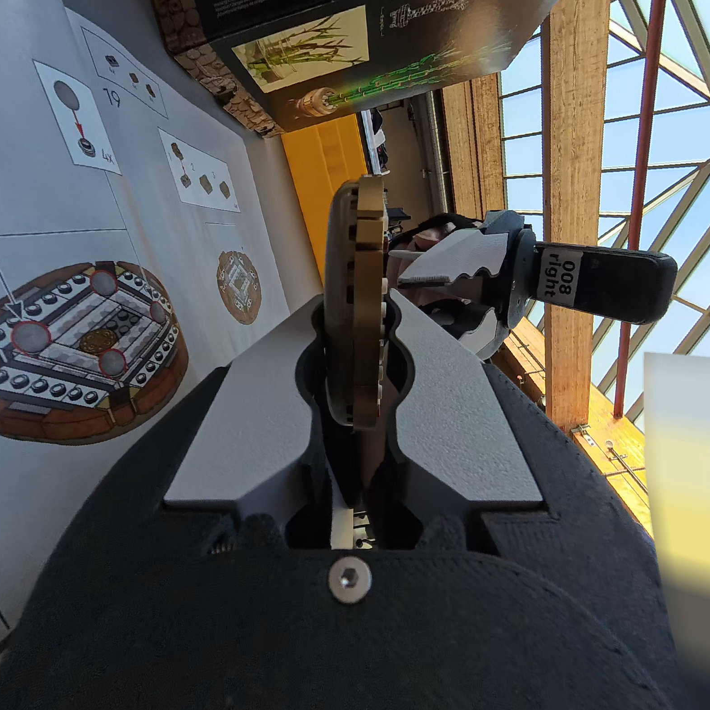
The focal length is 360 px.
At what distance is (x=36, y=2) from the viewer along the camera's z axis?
97 millimetres

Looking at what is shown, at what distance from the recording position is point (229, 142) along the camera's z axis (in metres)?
0.271

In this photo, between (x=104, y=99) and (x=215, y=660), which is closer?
(x=215, y=660)

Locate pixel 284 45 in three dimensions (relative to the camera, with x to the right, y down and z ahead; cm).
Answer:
(-4.5, -19.8, 21.7)

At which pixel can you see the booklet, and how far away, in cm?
[69, 221], 10.1 cm

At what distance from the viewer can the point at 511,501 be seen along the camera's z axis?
65 millimetres

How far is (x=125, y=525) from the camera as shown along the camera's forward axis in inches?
2.51

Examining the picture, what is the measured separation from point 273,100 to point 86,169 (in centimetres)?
23.4

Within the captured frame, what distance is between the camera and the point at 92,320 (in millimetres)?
105

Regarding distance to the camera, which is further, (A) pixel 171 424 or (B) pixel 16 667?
(A) pixel 171 424

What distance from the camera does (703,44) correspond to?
176.00 inches

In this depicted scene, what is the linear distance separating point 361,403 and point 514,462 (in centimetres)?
5.7

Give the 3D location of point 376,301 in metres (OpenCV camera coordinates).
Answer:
(0.006, -0.016, 0.103)

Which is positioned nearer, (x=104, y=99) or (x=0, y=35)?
(x=0, y=35)

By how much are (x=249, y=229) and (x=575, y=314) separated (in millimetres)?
5463

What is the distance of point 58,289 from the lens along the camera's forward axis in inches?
3.84

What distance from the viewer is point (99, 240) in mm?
108

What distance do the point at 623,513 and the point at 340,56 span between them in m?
0.305
